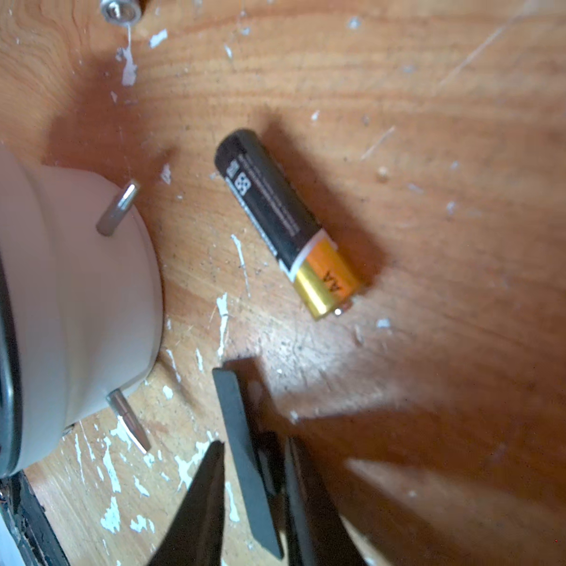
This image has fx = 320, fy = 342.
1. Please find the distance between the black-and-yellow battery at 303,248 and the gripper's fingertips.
Roughly 62mm
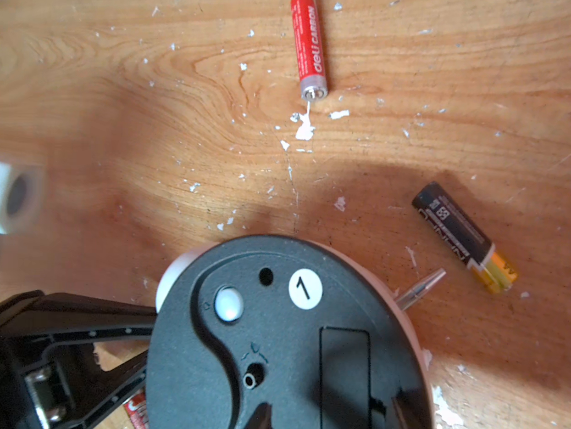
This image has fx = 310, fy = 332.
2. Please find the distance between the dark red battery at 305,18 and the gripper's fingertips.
Roughly 167mm
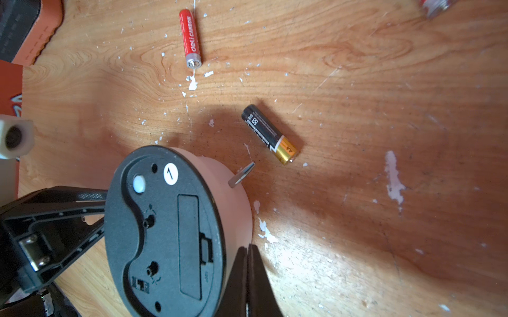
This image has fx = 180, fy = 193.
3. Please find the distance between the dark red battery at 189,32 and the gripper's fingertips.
Roughly 176mm
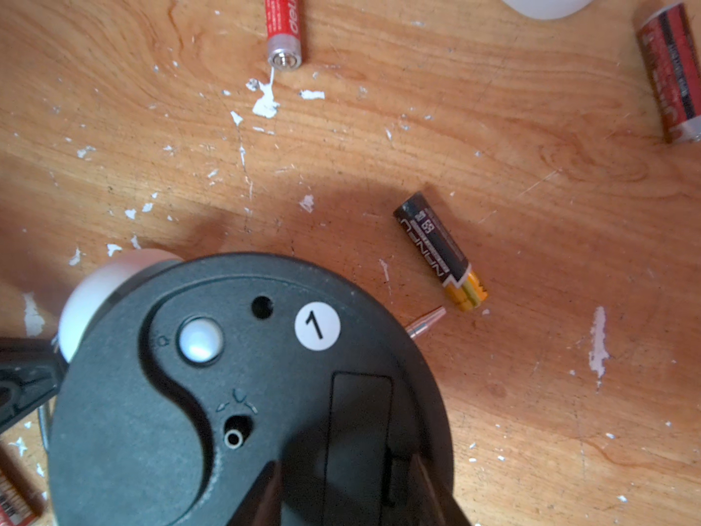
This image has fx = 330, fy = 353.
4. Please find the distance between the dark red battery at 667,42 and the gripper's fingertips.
Roughly 187mm
